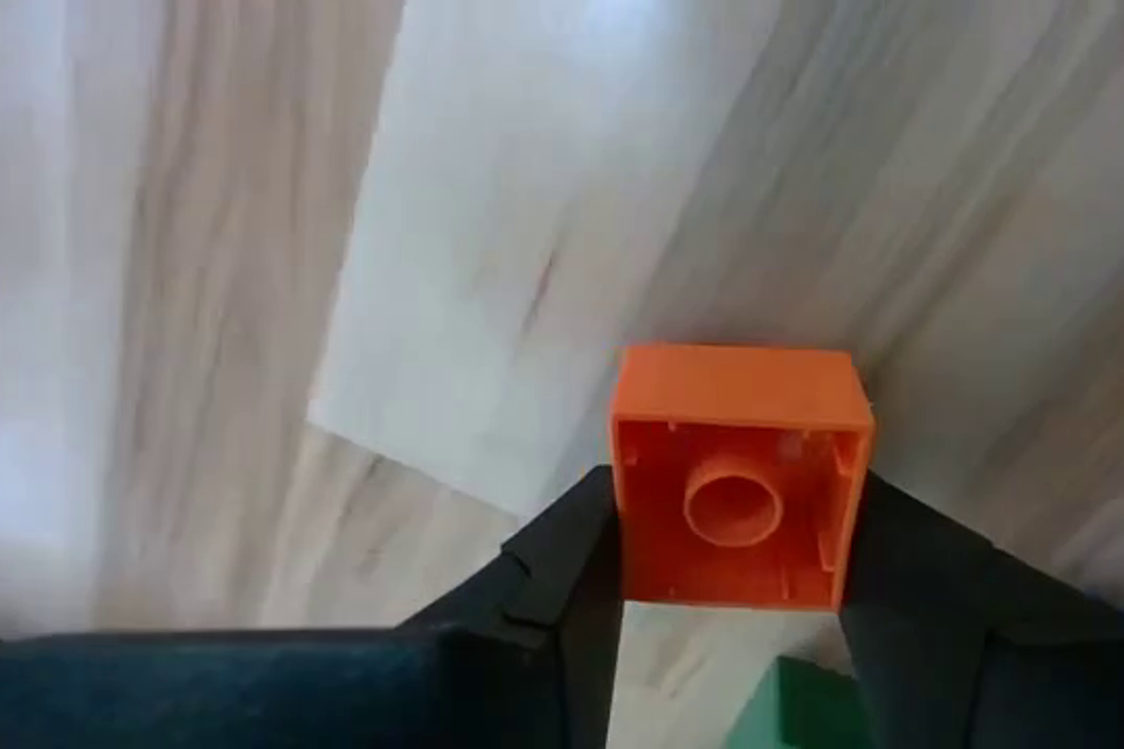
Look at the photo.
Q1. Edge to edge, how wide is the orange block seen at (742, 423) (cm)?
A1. 3.0 cm

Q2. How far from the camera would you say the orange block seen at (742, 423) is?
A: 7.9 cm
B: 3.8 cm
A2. A

